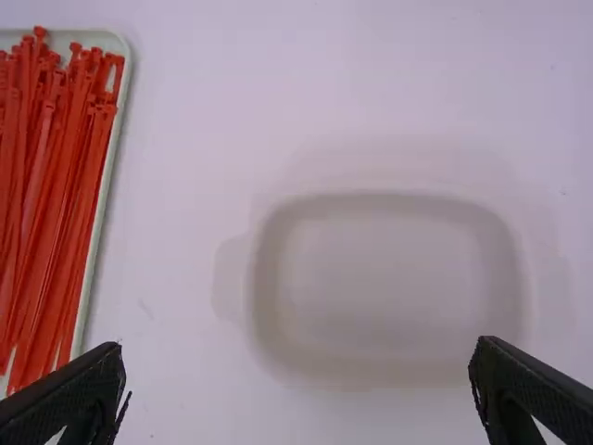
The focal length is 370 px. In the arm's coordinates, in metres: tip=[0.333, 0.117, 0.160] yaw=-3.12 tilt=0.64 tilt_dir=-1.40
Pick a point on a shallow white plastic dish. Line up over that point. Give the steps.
Shallow white plastic dish: pixel (107, 41)
Going straight down, the gripper lands at: (330, 316)
Offset right in the image: about -0.205 m
Offset up in the image: about 0.258 m
Image right, in the arm's axes = (cos(yaw), sin(yaw)) = (cos(-3.12), sin(-3.12)) = (-1.000, -0.022)
Image up, in the arm's axes = (-sin(yaw), cos(yaw)) = (0.022, -1.000)
Move = offset right * image right + offset up * image up = -0.205 * (-1.000, -0.022) + 0.258 * (0.022, -1.000) = (0.211, -0.253) m
New position = tip + move = (0.333, 0.117) + (0.211, -0.253) = (0.544, -0.136) m
Distance to move = sqrt(0.211^2 + (-0.253)^2) = 0.329 m
Already lined up (within 0.02 m)? 0.329 >= 0.02, so no
